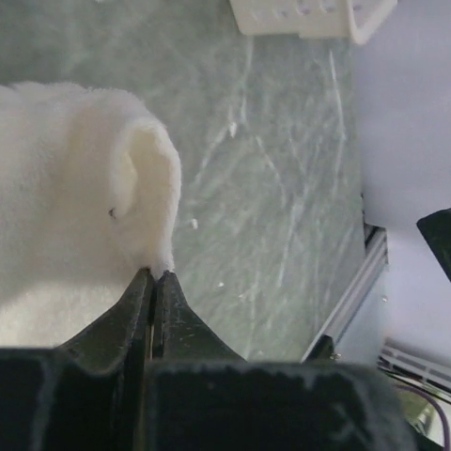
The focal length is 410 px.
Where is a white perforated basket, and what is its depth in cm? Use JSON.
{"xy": [310, 18], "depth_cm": 23.1}
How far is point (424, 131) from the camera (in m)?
0.456
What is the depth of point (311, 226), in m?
0.428
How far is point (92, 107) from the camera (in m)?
0.164
